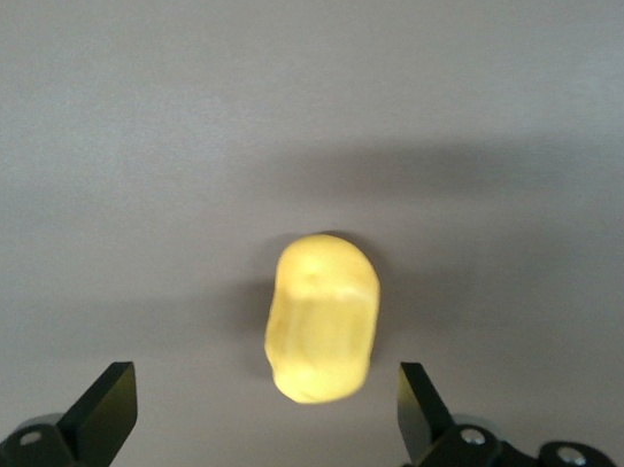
<question>Guess how far point (4, 345) is from the lens. Give it in millimeters.</question>
<answer>About 275 millimeters</answer>
<question>Guess how far point (257, 100) is from the lens. Give it in millimeters.</question>
<answer>About 247 millimeters</answer>
<question>Guess how far point (508, 357) is from the lens. Give it in millimeters.</question>
<answer>About 271 millimeters</answer>
<question>Guess how far point (349, 423) is from the lens. Give it in millimeters.</question>
<answer>About 280 millimeters</answer>
